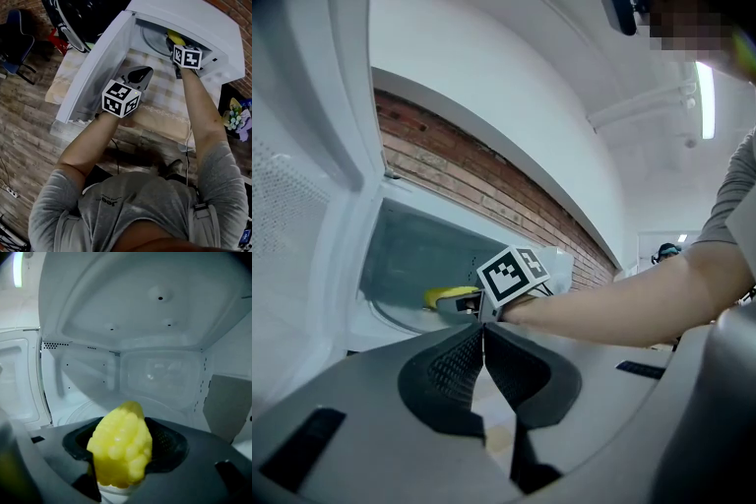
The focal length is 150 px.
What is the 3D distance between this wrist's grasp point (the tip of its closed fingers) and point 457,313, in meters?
0.142

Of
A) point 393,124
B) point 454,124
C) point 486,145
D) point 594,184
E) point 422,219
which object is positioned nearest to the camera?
point 422,219

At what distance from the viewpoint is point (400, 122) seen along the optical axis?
0.348 meters

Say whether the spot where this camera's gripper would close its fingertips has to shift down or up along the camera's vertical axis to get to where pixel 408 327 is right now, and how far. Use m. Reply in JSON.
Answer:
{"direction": "down", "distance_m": 0.067}

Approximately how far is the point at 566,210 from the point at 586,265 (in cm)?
64.9

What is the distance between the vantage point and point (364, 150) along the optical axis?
0.224 ft

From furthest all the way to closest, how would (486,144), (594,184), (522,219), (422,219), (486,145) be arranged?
(594,184) > (522,219) > (486,145) > (486,144) > (422,219)

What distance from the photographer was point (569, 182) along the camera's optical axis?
806 mm

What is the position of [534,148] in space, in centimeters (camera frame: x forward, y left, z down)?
(59.7, -14.8, -46.8)

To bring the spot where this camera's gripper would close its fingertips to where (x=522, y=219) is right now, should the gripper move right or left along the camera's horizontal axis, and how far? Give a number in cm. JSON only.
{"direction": "right", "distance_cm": 10.3}

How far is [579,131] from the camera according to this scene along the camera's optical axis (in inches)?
40.27

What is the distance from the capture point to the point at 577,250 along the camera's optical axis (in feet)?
3.881

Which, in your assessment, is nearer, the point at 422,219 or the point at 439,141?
the point at 422,219

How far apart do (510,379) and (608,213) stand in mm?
1796

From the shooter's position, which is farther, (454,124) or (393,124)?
(454,124)

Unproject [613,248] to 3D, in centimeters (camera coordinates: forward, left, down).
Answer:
(156.8, -127.3, -3.7)

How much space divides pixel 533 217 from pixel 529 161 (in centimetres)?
29.0

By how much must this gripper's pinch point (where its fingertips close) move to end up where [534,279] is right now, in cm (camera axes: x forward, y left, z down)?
(7.8, -4.9, -1.8)

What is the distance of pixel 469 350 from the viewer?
0.082 metres

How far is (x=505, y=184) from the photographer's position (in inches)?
26.27

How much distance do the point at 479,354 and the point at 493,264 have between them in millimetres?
127

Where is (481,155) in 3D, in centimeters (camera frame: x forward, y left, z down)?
(57.7, 8.6, -42.6)

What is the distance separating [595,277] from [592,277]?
15.0cm

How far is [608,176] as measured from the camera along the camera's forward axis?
1.540 metres

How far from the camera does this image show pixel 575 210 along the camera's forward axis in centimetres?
93.6

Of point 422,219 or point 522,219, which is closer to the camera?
point 422,219

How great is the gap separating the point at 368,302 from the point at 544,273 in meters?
0.308
